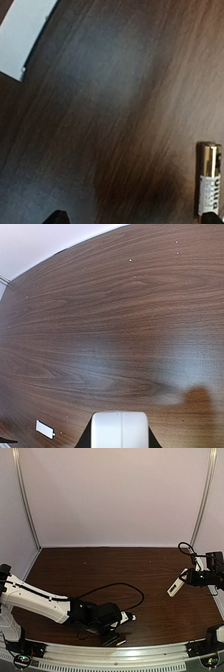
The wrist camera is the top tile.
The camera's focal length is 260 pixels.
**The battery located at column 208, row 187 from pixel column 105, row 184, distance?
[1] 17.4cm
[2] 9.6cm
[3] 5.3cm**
[3]

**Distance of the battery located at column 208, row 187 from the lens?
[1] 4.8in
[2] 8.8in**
[1]

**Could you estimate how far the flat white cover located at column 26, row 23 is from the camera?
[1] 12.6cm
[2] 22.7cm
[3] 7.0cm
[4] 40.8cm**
[1]

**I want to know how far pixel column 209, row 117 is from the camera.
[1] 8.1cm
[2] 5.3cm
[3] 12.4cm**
[3]

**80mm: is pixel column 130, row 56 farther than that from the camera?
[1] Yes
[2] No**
[1]

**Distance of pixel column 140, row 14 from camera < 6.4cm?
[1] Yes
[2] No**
[2]

